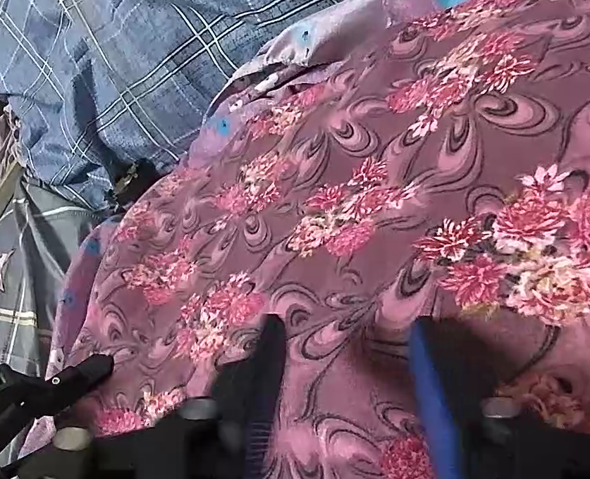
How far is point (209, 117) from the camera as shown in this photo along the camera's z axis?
0.43 m

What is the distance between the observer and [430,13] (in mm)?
239

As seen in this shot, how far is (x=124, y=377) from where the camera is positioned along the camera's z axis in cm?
23.8

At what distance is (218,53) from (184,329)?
0.28 m

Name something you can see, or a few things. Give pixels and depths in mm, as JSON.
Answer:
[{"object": "maroon floral garment", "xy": [511, 168], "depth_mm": 136}]

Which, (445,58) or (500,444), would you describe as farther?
(445,58)

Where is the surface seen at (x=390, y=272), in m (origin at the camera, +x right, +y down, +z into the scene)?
(0.034, 0.012, 0.154)

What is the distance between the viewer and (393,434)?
125 mm

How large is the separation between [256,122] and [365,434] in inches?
10.34

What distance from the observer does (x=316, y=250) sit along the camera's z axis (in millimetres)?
195

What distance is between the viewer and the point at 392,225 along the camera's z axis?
167 mm

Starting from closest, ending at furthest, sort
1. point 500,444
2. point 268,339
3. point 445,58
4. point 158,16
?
1. point 500,444
2. point 268,339
3. point 445,58
4. point 158,16

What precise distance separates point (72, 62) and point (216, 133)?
0.27m

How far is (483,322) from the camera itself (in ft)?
0.39

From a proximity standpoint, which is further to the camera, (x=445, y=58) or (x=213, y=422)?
(x=445, y=58)

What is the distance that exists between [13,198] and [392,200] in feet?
2.44

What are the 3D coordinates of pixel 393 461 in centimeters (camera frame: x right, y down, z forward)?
(2.9, 7.0, 12.1)

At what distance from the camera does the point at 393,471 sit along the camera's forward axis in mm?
119
